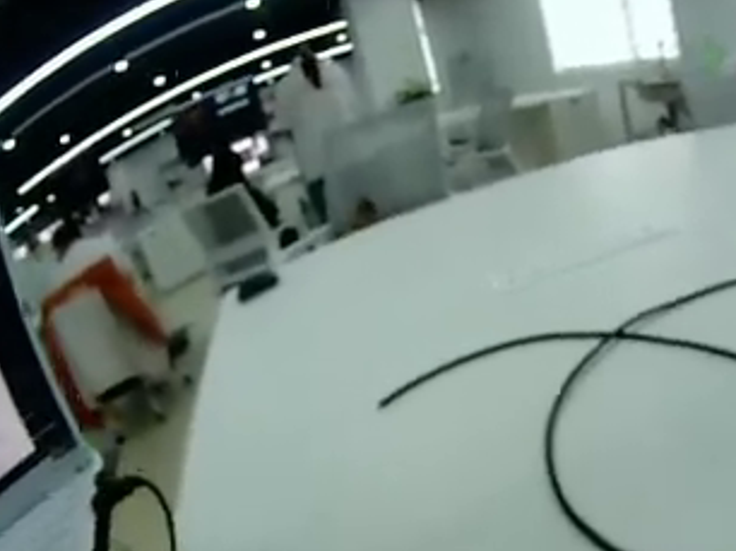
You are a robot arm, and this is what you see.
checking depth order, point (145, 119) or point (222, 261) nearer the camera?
point (222, 261)

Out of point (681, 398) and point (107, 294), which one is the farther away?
point (107, 294)

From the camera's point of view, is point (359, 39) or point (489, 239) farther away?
point (359, 39)

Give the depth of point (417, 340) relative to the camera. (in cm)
about 61 cm

